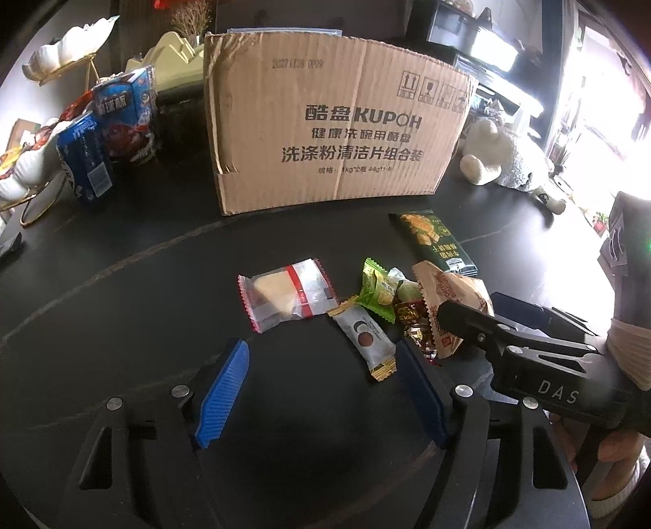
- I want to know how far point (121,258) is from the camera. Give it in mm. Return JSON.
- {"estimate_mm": 167}
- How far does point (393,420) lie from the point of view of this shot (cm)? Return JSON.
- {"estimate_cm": 12.8}
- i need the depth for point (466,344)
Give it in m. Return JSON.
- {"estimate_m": 0.161}
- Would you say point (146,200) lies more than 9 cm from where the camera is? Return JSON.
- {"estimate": true}
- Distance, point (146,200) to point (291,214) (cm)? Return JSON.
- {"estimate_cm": 16.4}
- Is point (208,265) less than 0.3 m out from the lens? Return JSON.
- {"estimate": true}
